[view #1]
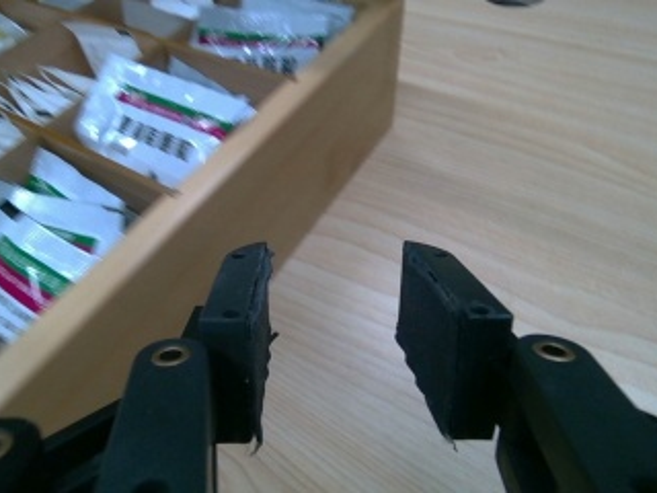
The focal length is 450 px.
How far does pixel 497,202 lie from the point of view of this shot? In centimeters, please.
around 23.1 cm
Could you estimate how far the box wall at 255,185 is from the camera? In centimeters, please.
around 16.0 cm
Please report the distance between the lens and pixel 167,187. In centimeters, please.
around 14.0 cm
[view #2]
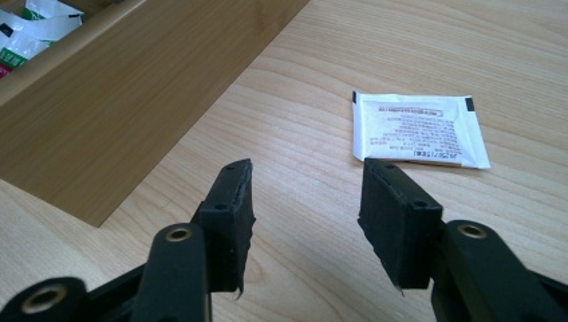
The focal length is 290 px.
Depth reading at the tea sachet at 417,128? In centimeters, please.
around 15.8 cm
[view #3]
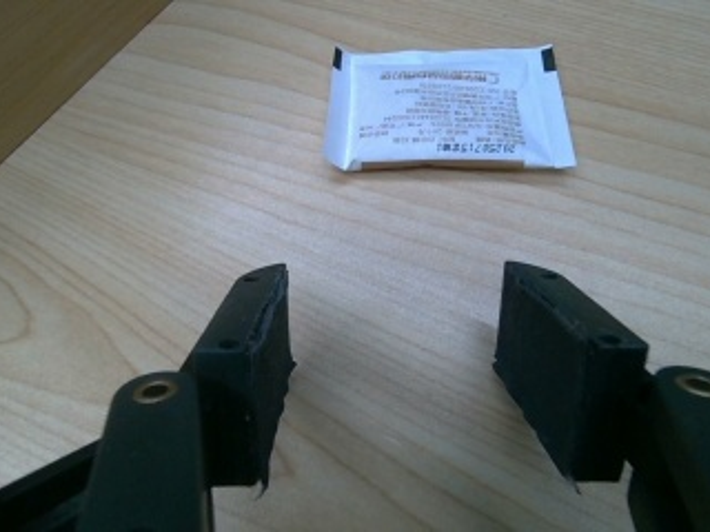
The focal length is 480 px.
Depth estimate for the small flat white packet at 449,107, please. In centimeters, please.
around 13.8 cm
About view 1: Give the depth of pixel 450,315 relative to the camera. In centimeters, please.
around 7.5 cm
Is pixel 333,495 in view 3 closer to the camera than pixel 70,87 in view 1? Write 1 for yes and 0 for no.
1
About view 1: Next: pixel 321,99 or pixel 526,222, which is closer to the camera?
pixel 321,99
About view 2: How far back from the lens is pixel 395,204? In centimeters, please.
around 7.4 cm
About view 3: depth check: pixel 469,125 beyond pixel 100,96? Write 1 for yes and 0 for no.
0
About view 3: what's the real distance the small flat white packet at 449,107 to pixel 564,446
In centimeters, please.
around 9.9 cm
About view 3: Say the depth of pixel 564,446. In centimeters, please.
around 7.0 cm
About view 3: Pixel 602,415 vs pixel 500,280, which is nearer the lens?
pixel 602,415
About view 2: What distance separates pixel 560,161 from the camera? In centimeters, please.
around 14.6 cm
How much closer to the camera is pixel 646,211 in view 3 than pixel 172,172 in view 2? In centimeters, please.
4.1 cm
